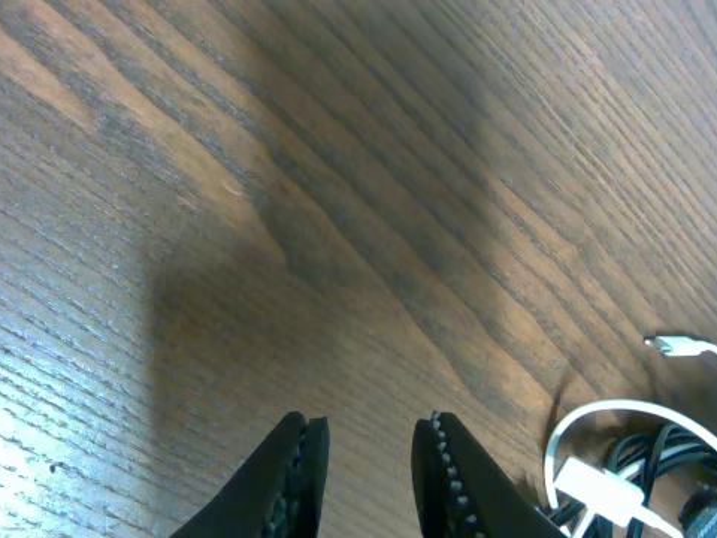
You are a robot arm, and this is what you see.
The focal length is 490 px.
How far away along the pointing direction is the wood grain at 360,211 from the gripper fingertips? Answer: 3.0 in more.
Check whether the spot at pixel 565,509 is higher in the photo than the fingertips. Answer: No.
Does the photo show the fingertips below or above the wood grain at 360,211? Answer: The fingertips appear below the wood grain at 360,211 in the photo.
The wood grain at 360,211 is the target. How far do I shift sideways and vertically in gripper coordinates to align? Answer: You'd move 0.1 in left and 0.8 in up.
